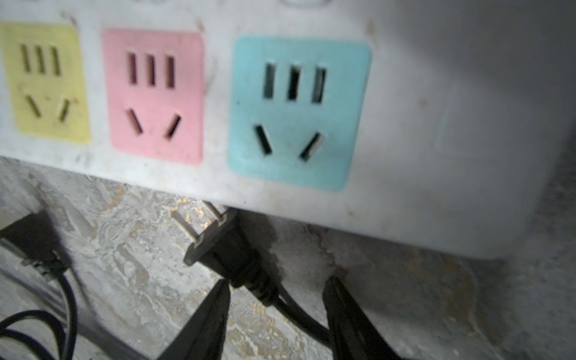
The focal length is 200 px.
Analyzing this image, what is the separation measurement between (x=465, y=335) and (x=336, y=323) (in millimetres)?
61

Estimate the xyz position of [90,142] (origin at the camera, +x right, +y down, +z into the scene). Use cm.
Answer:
(-6.5, -1.1, 6.9)

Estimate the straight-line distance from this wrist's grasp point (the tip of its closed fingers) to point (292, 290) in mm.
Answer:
10

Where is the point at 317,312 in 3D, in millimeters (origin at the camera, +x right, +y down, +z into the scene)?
(20, 64, 102)

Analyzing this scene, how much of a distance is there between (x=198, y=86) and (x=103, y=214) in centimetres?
10.7

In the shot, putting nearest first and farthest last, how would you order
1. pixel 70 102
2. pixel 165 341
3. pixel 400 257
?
pixel 70 102 < pixel 400 257 < pixel 165 341

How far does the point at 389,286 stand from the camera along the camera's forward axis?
91 millimetres

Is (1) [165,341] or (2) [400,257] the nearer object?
(2) [400,257]

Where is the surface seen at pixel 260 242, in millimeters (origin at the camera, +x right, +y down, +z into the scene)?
(-9, 30, 99)

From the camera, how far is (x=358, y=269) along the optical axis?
0.092 meters

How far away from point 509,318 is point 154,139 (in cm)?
15.2

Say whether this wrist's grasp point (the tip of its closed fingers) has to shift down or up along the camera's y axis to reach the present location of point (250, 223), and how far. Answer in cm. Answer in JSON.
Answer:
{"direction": "up", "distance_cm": 2.9}

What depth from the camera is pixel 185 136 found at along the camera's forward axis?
0.061 metres

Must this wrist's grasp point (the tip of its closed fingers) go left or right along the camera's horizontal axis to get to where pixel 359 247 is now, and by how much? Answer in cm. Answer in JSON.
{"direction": "right", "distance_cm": 3.5}

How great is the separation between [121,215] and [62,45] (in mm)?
80

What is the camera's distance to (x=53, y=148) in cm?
7.3

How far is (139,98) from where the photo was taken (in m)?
0.061

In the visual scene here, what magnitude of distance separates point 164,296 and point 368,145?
0.137 meters

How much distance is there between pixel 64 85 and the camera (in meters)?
0.066

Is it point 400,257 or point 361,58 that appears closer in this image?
point 361,58

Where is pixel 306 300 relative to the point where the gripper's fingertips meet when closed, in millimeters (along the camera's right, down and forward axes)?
(13, 8, 7)

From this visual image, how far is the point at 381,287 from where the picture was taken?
92 mm

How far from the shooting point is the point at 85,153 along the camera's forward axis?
0.231 feet

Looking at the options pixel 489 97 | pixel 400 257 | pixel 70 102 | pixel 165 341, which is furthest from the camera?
pixel 165 341

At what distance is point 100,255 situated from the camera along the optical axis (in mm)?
124
